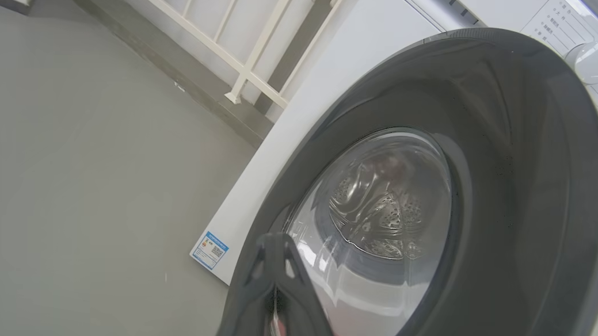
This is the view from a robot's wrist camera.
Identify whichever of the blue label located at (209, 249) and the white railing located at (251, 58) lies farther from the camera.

white railing

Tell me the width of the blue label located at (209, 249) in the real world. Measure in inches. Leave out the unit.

2.9

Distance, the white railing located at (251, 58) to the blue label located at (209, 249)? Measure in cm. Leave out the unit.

102.4

